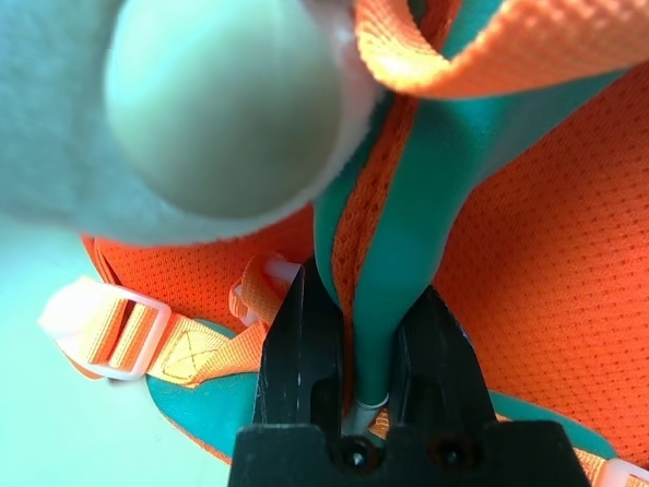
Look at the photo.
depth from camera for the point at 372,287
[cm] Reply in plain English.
Along the camera's viewing axis, the point at 372,287 is 8.2 cm out.

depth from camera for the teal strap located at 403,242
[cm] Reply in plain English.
Along the camera's viewing axis, the teal strap located at 403,242 is 7.4 cm out.

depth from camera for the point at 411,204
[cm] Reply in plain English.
Along the camera's viewing axis, the point at 411,204 is 6.9 cm out.

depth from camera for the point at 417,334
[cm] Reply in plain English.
Along the camera's viewing axis, the point at 417,334 is 9.1 cm out.

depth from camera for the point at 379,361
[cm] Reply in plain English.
Along the camera's viewing axis, the point at 379,361 is 9.9 cm out.

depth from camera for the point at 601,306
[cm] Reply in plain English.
Along the camera's viewing axis, the point at 601,306 is 11.1 cm out.

